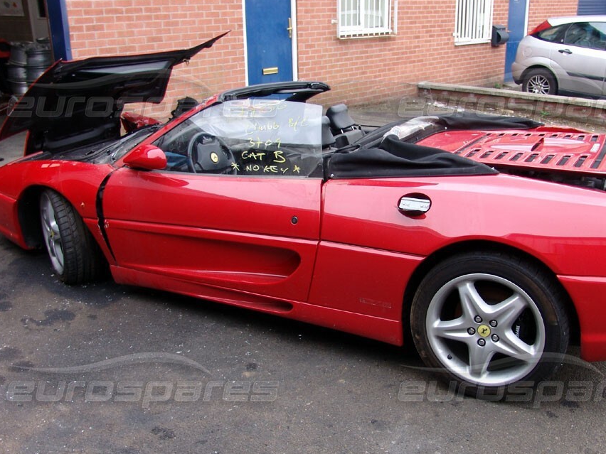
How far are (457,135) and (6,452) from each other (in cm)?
284

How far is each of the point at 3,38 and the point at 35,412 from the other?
12935 mm

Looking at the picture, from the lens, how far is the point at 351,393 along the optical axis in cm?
302

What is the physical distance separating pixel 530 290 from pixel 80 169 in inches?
111

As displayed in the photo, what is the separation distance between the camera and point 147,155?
361cm

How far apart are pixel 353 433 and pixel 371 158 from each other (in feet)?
4.23

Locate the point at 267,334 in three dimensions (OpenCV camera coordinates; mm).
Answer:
(-200, 602, 3623)

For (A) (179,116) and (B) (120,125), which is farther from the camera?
(B) (120,125)

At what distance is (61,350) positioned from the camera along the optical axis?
11.7 ft

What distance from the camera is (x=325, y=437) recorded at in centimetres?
272

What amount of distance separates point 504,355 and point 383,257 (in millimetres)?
710

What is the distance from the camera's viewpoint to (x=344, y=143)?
3.60 metres

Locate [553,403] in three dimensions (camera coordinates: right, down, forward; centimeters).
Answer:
(115, 81, 289)

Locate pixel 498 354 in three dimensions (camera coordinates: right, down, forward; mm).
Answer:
(898, 589, 2917)

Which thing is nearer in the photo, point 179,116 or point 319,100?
point 179,116

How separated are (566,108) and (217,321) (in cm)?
683

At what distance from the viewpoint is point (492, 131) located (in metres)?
3.89

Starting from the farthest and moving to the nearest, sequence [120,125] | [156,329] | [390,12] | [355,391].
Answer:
[390,12]
[120,125]
[156,329]
[355,391]

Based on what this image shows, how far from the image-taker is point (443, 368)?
2.98 metres

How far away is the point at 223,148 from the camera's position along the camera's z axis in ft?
12.2

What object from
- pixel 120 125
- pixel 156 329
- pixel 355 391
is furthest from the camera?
pixel 120 125

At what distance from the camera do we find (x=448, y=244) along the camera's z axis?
282cm

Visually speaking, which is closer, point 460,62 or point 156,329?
point 156,329
